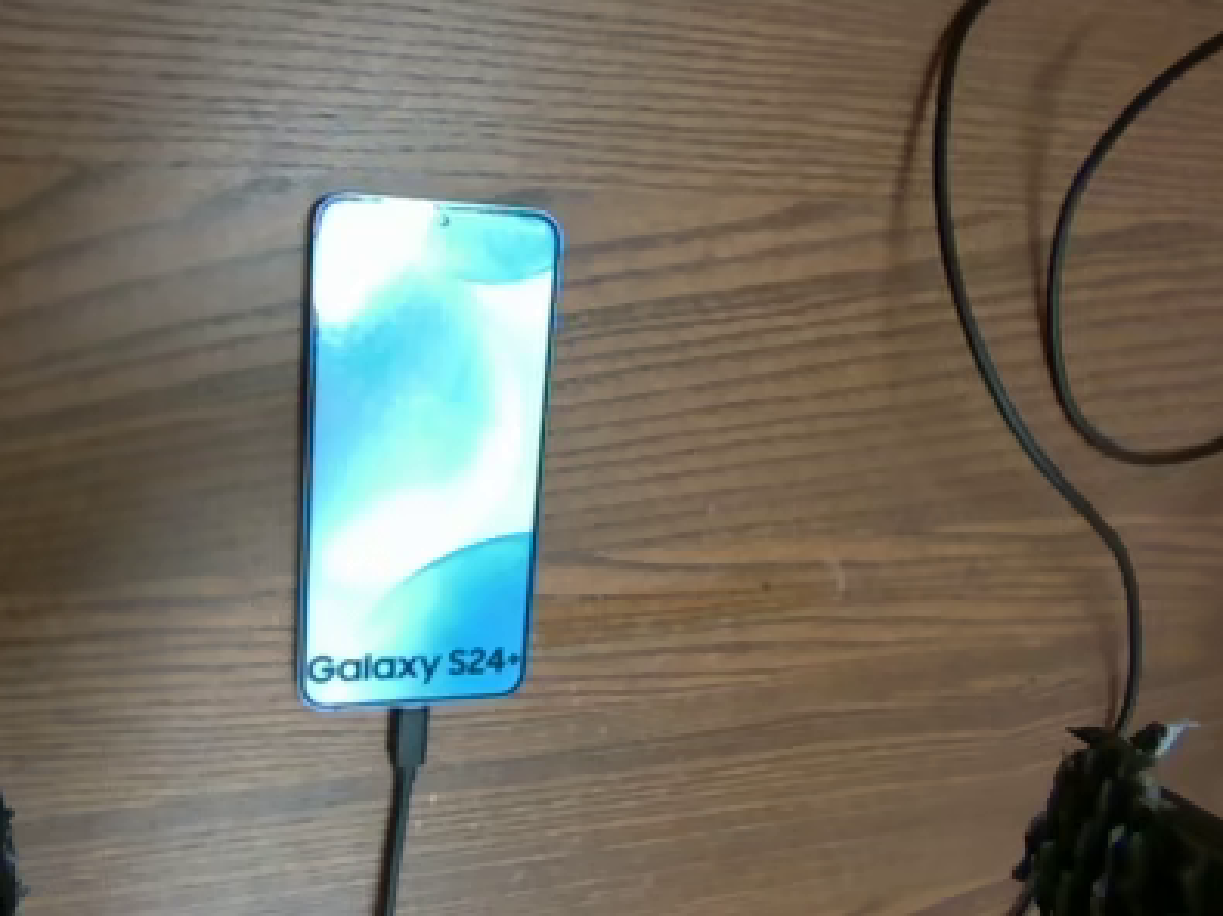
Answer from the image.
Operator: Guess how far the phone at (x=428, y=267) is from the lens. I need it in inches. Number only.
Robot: 11.7
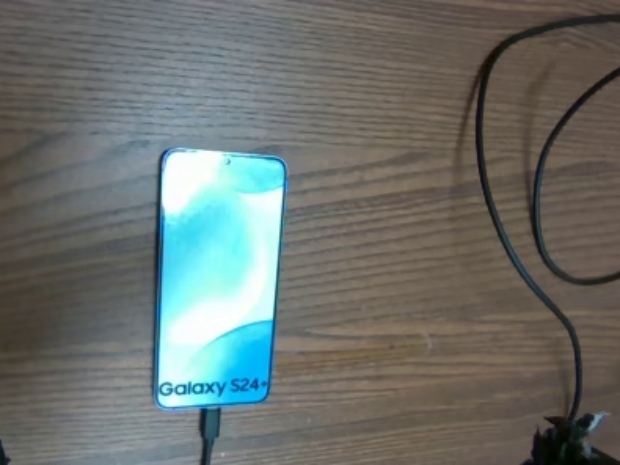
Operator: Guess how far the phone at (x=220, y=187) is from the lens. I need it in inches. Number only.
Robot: 11.8
